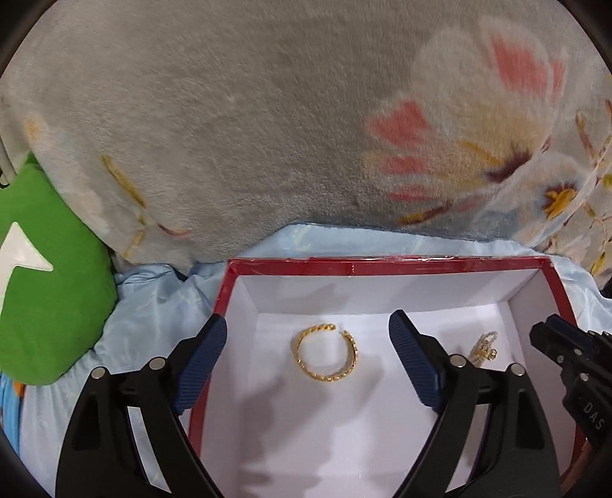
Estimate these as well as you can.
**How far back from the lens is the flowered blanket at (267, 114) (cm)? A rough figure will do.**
around 14 centimeters

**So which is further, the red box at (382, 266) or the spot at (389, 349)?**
the spot at (389, 349)

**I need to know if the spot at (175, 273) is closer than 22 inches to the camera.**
yep

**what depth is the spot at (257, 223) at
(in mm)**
around 229 millimeters

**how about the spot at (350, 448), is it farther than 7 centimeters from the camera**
yep

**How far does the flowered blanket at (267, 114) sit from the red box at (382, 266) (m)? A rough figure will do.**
around 0.13 meters

